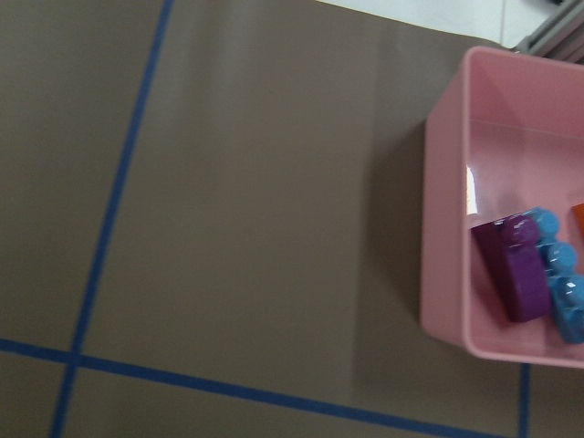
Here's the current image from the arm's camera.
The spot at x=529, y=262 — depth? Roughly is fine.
The depth is 38 cm.
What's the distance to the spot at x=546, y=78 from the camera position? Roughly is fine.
36 cm from the camera.
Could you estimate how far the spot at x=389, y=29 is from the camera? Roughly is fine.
Estimated at 45 cm.
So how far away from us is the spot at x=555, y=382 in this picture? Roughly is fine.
Roughly 40 cm from the viewpoint.
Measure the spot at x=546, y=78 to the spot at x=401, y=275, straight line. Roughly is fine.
Straight line: 21 cm.
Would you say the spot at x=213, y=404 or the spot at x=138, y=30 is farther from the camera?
The spot at x=138, y=30, by depth.
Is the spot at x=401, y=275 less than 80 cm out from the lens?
yes
